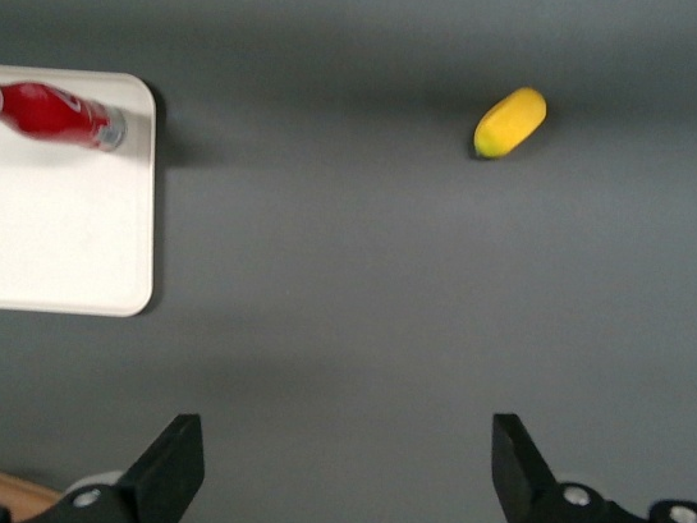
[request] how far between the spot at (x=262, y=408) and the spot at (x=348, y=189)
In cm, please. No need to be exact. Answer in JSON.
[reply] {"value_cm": 28}
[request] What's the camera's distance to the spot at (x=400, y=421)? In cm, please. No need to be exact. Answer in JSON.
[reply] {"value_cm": 59}
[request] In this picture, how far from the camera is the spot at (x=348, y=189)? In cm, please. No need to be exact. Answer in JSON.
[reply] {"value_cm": 56}
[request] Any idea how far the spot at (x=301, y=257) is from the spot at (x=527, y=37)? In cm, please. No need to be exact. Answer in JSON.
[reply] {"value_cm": 35}
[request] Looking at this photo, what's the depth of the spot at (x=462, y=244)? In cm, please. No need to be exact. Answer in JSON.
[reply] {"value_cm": 56}
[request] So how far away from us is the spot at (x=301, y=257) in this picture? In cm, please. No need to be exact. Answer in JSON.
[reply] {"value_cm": 57}
